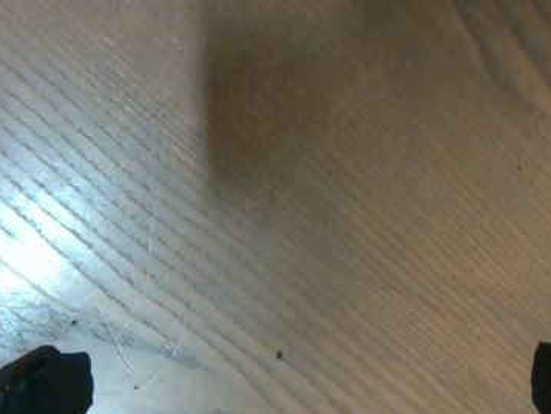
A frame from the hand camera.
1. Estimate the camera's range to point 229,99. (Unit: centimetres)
20.3
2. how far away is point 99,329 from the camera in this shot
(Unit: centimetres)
21.7
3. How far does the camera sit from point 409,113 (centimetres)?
21.6
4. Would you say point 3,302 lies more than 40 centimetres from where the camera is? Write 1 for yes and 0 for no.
0
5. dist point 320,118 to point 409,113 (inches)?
1.6
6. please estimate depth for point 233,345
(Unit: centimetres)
22.7
